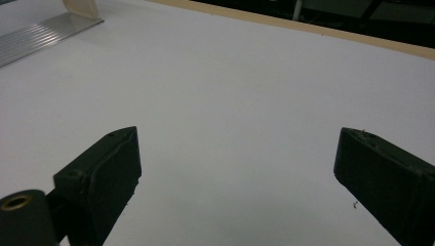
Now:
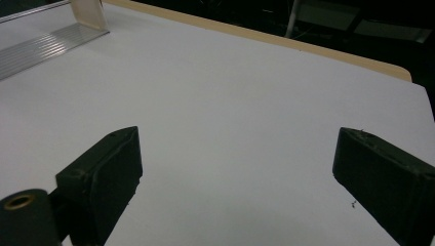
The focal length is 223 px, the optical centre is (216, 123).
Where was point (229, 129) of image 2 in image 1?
[247, 130]
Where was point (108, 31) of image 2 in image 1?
[102, 20]
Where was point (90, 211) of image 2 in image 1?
on the gripper
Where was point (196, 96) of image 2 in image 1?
[205, 91]
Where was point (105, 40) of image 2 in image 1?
[98, 30]
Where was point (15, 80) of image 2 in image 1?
out of view
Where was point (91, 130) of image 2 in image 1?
[82, 135]
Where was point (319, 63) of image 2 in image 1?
[345, 48]
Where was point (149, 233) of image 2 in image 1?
out of view
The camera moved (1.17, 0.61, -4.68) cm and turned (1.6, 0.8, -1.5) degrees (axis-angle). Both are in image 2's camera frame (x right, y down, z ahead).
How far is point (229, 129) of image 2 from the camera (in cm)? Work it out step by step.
Match in image 1: (247, 130)
Lens distortion: small
Corrected for the turn = (247, 130) rotated by (-1.6, -0.8, 1.5) degrees = (244, 137)
Shift in x = 244 - 229 = 15 px
Pixels from centre = 244 - 216 = 28 px
Depth = (focal length * move right - pixels from centre * move ahead) / shift = (223 * 1.17 - 28 * (-4.68)) / 15 = (260.91 - (-131.04)) / 15 = 391.95 / 15 = 26.1 cm
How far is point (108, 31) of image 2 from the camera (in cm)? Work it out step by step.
Match in image 1: (102, 20)
Lens distortion: small
Corrected for the turn = (102, 20) rotated by (-1.6, -0.8, 1.5) degrees = (102, 24)
Shift in y = 24 - 31 = -7 px, too small to triangulate
Depth: about 44.8 cm
